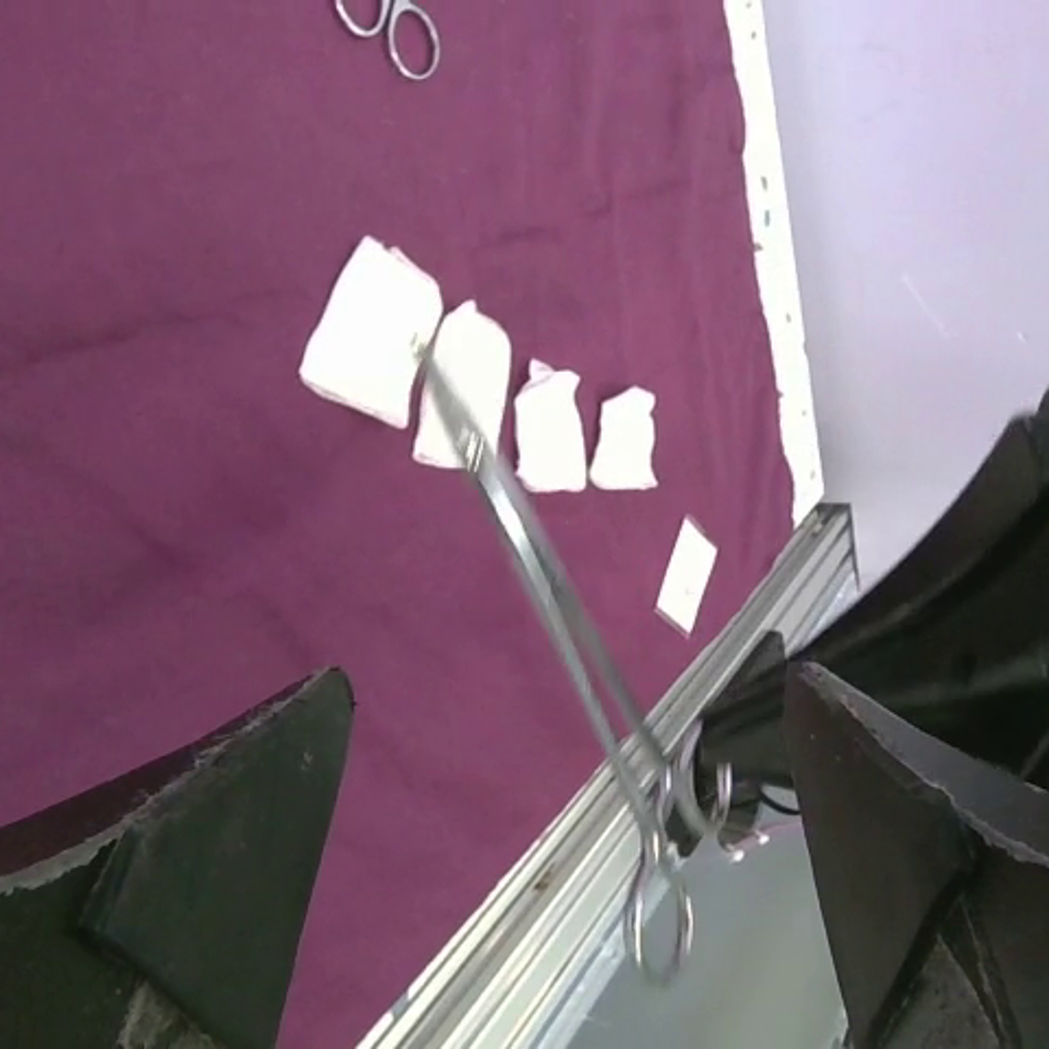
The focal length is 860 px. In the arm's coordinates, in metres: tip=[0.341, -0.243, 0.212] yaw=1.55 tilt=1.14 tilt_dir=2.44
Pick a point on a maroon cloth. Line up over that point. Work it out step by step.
Maroon cloth: at (147, 525)
Spot straight below the gripper: (65, 584)
Gap right in the image ≈ 0.025 m
Gap up in the image ≈ 0.018 m
Image right, in the arm's axes = (cos(yaw), sin(yaw)) = (cos(1.55), sin(1.55)) = (0.021, 1.000)
Image up, in the arm's axes = (-sin(yaw), cos(yaw)) = (-1.000, 0.021)
Move = gap right × image right + gap up × image up = 0.025 × (0.021, 1.000) + 0.018 × (-1.000, 0.021) = (-0.017, 0.025) m
New position = tip + move = (0.341, -0.243) + (-0.017, 0.025) = (0.324, -0.218) m
Distance to move = √((-0.017)² + 0.025²) = 0.030 m
Lined up before the move (within 0.02 m)? 0.030 ≥ 0.02, so no
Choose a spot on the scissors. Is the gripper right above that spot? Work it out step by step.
Scissors: at (573, 634)
Spot straight below the gripper: (65, 584)
Gap right in the image ≈ 0.262 m
Gap up in the image ≈ -0.054 m
Image right, in the arm's axes = (cos(yaw), sin(yaw)) = (cos(1.55), sin(1.55)) = (0.021, 1.000)
Image up, in the arm's axes = (-sin(yaw), cos(yaw)) = (-1.000, 0.021)
Move = gap right × image right + gap up × image up = 0.262 × (0.021, 1.000) + (-0.054) × (-1.000, 0.021) = (0.060, 0.261) m
New position = tip + move = (0.341, -0.243) + (0.060, 0.261) = (0.401, 0.018) m
Distance to move = √(0.060² + 0.261²) = 0.268 m
Lined up (within 0.02 m)? 0.268 ≥ 0.02, so no
